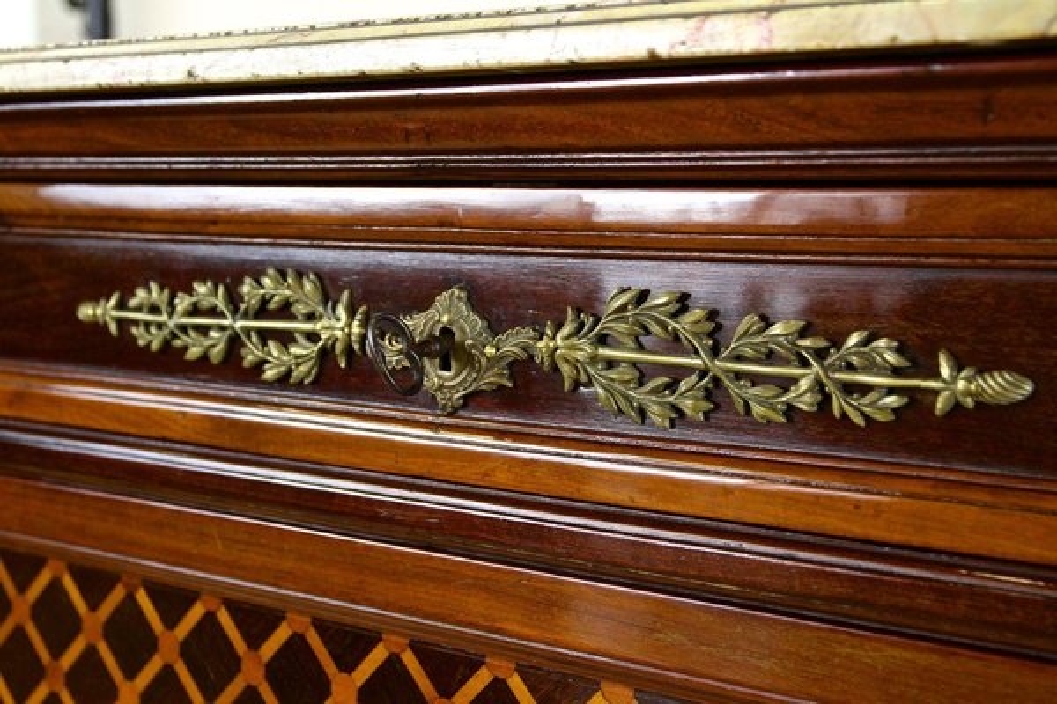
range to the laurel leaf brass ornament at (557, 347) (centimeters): 69.3
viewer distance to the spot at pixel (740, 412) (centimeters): 66.3
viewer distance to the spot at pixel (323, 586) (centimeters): 77.3
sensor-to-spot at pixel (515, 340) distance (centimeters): 70.6
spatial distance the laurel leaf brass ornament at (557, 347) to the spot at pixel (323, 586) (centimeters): 15.8
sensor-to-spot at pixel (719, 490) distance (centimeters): 67.0
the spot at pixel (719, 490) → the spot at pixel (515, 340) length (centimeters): 9.8
